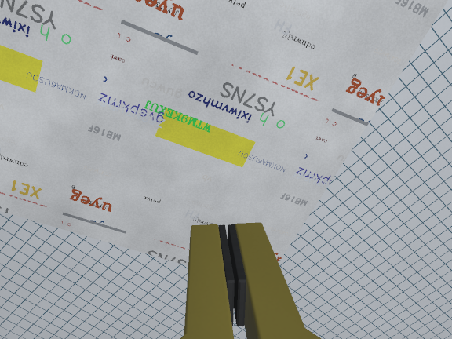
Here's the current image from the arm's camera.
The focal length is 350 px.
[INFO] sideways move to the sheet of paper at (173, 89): left by 18 mm
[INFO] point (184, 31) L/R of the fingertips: left
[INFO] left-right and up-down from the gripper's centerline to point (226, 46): right by 8 mm and up by 45 mm
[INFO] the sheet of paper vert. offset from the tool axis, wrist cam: up by 24 mm
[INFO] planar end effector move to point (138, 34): left by 33 mm and up by 50 mm
